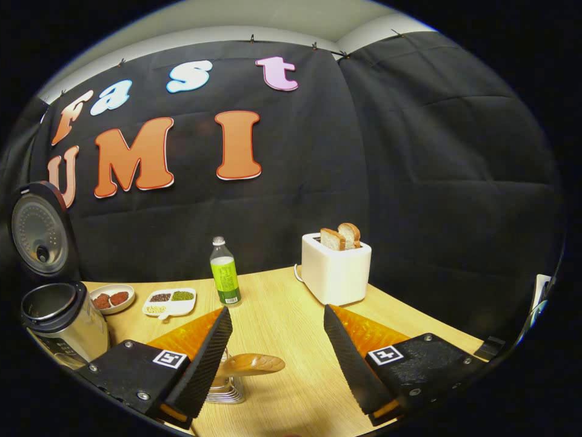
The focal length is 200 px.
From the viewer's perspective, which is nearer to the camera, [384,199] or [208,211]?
[208,211]

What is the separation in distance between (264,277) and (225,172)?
0.419 meters

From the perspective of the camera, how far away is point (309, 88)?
0.676 metres

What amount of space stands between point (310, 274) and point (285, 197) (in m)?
0.329

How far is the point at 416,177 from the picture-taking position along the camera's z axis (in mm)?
629

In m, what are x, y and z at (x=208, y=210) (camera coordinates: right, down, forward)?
(-0.272, -0.029, 0.602)

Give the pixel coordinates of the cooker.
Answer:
(60,318)

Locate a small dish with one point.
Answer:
(110, 298)

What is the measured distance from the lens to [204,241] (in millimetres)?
609

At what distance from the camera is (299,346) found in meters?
0.283

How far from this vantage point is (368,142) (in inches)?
30.29

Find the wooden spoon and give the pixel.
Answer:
[251, 364]

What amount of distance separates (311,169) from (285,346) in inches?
25.15

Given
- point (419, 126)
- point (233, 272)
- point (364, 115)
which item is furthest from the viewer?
point (364, 115)

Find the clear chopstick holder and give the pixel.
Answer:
(225, 391)

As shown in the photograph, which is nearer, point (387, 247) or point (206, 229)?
point (206, 229)

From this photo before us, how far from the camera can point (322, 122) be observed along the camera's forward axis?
70.7 centimetres

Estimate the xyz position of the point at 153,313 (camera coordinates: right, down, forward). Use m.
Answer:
(-0.344, 0.276, 0.348)

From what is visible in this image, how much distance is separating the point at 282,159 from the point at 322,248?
41.7 cm

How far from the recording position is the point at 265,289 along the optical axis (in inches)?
20.98

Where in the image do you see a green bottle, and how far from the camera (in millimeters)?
(225, 272), 434 millimeters

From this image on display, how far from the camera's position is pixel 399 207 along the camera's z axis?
0.700 m

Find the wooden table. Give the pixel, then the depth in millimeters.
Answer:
(285, 321), 369 millimeters
